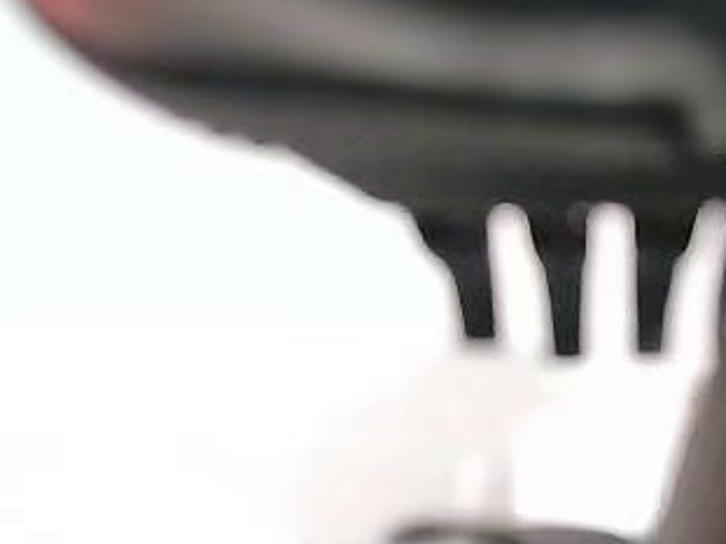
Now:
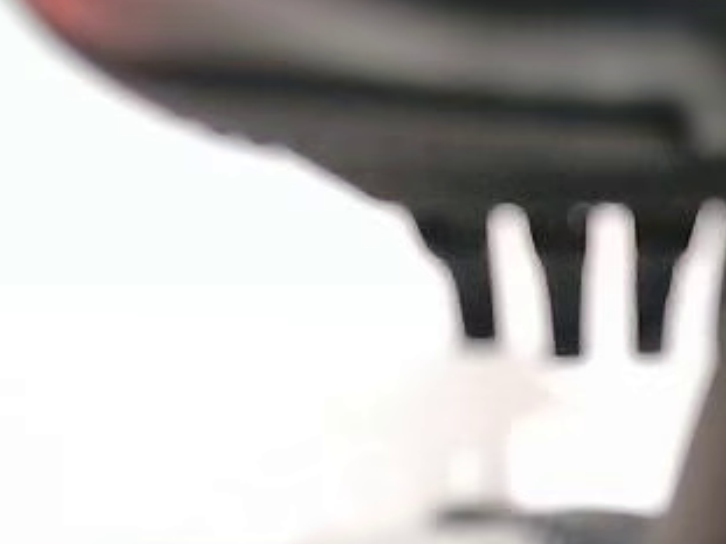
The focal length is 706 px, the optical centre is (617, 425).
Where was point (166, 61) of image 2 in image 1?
on the gripper
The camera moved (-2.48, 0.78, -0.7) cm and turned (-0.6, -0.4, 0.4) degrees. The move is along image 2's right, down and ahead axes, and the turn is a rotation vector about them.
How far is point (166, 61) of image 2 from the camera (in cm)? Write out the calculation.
In image 1: it moves with the camera, so can't triangulate
Estimated depth ≈ 4.9 cm
